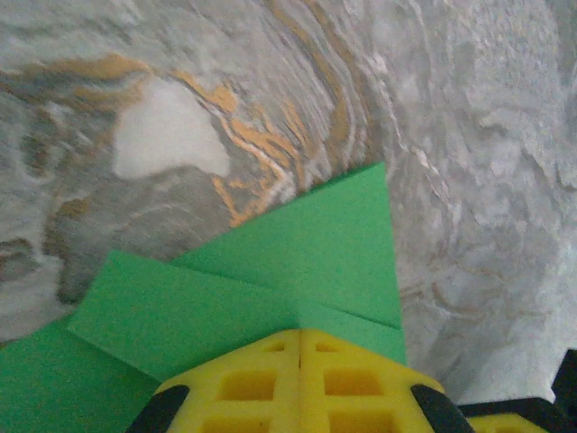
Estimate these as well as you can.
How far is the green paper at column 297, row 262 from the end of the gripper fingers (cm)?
2.6 centimetres

